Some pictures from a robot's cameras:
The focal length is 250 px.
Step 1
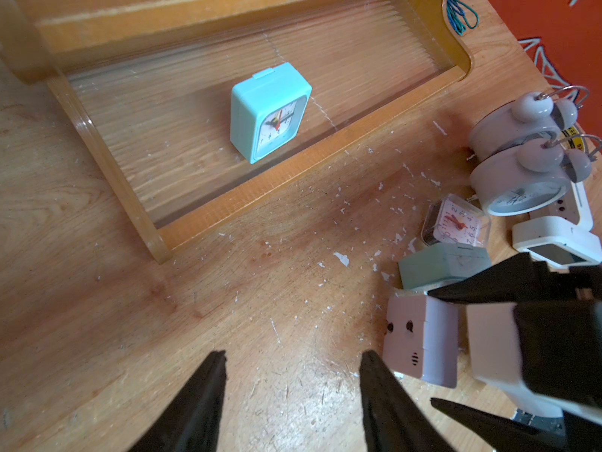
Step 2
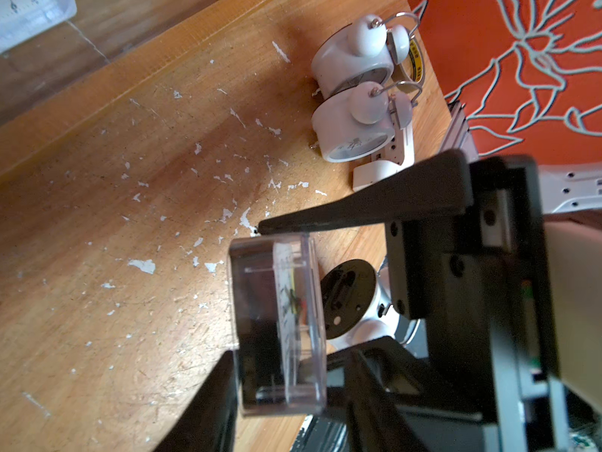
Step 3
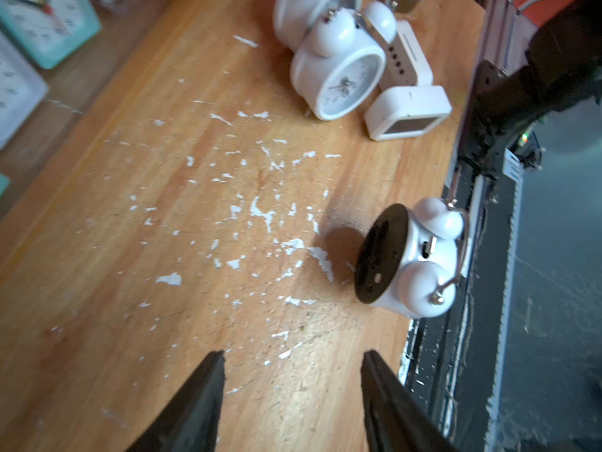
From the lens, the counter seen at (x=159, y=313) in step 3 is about 197 mm away.
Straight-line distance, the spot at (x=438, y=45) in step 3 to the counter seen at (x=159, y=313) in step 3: 507 mm.
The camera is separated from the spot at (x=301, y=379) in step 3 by 224 mm.
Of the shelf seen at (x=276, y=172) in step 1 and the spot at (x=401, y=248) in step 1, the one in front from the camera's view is the shelf seen at (x=276, y=172) in step 1.
